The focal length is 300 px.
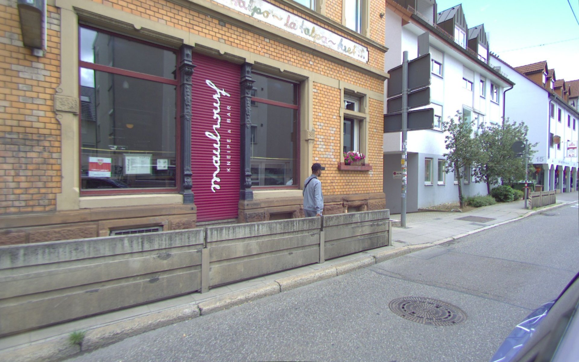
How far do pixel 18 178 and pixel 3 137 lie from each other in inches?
20.8

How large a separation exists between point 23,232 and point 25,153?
3.29ft

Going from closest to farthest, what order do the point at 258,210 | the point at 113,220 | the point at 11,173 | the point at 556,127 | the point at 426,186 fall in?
1. the point at 11,173
2. the point at 113,220
3. the point at 258,210
4. the point at 426,186
5. the point at 556,127

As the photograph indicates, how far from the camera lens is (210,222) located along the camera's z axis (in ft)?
19.4

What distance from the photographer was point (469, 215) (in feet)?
39.7

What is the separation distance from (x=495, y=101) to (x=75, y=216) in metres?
25.6

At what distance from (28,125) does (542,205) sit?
803 inches

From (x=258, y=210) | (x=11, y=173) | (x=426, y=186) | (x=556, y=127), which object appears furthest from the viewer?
(x=556, y=127)

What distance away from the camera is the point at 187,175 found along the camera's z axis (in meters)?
5.39

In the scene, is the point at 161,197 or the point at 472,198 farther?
the point at 472,198

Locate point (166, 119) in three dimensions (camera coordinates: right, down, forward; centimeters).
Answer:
(-248, -116, 624)

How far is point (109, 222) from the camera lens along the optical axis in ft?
15.0

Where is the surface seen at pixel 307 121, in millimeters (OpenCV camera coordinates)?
(530, -1310, 7280)

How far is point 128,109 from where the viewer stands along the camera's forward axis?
35.8 ft

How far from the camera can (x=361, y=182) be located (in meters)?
8.64

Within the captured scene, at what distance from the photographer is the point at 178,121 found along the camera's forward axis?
5482 mm

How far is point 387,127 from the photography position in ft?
32.4

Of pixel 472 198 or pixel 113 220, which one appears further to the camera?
pixel 472 198

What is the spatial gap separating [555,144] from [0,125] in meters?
39.3

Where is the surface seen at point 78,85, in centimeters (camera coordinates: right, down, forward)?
(-303, -130, 438)

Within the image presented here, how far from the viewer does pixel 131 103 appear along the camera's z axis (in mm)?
10836

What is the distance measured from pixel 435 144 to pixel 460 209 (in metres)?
3.72

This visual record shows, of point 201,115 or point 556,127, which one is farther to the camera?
point 556,127
